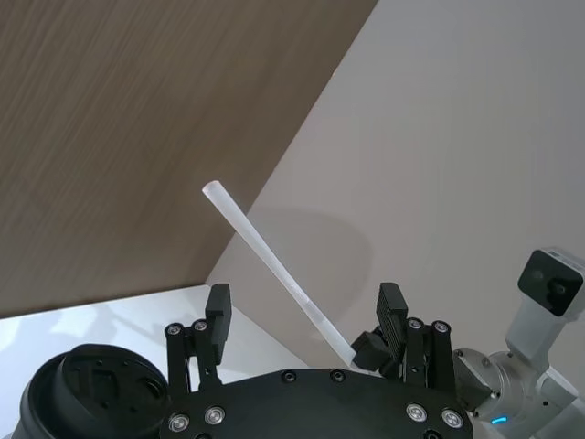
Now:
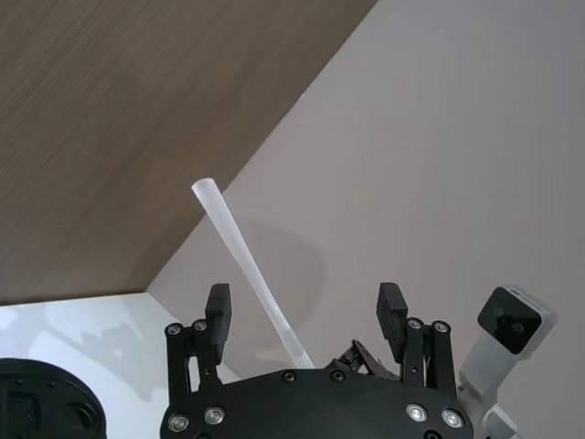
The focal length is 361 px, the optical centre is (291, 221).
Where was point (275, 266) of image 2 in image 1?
[322, 249]
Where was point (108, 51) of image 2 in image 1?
[140, 71]
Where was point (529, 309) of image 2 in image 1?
[570, 270]
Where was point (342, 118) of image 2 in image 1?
[373, 95]
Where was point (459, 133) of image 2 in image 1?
[500, 93]
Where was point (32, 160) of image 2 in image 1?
[91, 177]
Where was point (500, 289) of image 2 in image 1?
[538, 252]
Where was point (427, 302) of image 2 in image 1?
[480, 272]
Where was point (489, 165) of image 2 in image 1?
[537, 123]
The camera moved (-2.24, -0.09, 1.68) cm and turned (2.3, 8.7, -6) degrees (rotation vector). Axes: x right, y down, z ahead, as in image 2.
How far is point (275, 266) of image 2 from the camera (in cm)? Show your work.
In image 1: (322, 249)
Lens distortion: small
Corrected for the turn = (322, 249) rotated by (-2.3, -8.7, 6) degrees = (263, 264)
Shift in x = 263 - 275 = -12 px
Pixels from centre = 263 - 291 = -28 px
Depth = (focal length · move right - pixels from centre · move ahead) / shift = (361 · (-2.24) - (-28) · 1.68) / (-12) = (-808.64 - (-47.04)) / (-12) = -761.6 / (-12) = 63.5 cm
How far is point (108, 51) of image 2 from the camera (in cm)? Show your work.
In image 1: (140, 71)
Lens distortion: small
Corrected for the turn = (140, 71) rotated by (-2.3, -8.7, 6) degrees = (92, 58)
Shift in x = 92 - 108 = -16 px
Pixels from centre = 92 - 291 = -199 px
Depth = (focal length · move right - pixels from centre · move ahead) / shift = (361 · (-2.24) - (-199) · 1.68) / (-16) = (-808.64 - (-334.32)) / (-16) = -474.32 / (-16) = 29.6 cm
